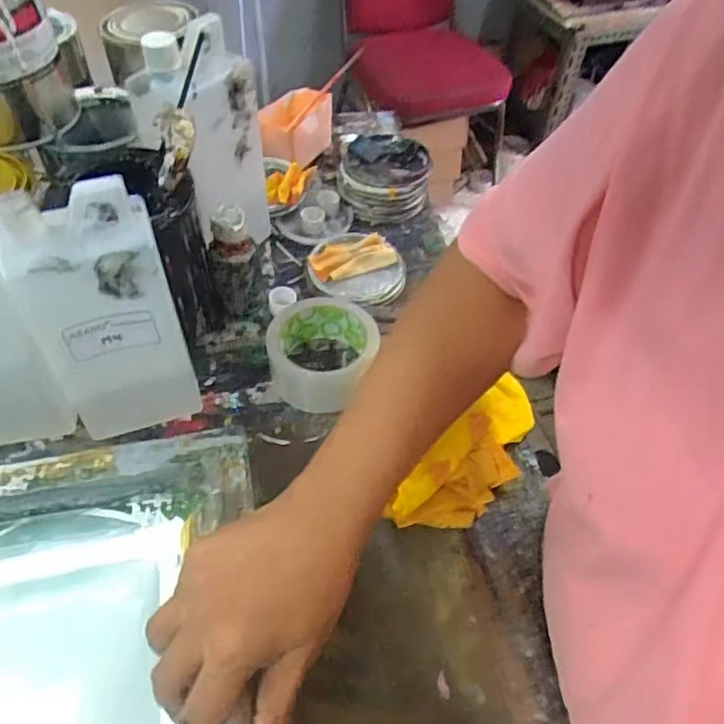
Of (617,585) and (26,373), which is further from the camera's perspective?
(26,373)

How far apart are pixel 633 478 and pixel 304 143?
62.7cm

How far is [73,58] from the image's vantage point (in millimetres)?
676

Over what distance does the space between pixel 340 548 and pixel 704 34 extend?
29.3 centimetres

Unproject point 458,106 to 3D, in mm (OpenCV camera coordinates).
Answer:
(292, -773, 1850)

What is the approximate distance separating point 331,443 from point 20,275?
0.706 feet

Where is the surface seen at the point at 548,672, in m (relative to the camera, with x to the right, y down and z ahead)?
(0.125, 0.208, 0.412)

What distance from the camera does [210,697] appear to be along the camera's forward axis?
31.4 cm

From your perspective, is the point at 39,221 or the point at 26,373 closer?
the point at 39,221

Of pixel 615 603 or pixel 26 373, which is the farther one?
pixel 26 373

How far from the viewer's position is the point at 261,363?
1.921 feet

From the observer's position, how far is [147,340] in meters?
0.450

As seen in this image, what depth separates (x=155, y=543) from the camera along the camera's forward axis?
1.515 feet

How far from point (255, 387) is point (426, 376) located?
0.214 m

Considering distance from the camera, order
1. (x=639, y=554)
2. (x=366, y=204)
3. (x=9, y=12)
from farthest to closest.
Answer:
(x=366, y=204), (x=9, y=12), (x=639, y=554)

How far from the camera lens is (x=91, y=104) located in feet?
1.907

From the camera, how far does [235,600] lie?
1.066 ft

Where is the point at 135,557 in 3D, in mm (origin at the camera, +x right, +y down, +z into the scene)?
(-167, 144, 453)

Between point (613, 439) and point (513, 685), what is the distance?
0.221 meters

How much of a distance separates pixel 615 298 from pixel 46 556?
0.422 metres

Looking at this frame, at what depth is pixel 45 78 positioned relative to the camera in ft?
1.614

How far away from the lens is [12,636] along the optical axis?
41.4 cm

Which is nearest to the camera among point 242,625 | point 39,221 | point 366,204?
point 242,625
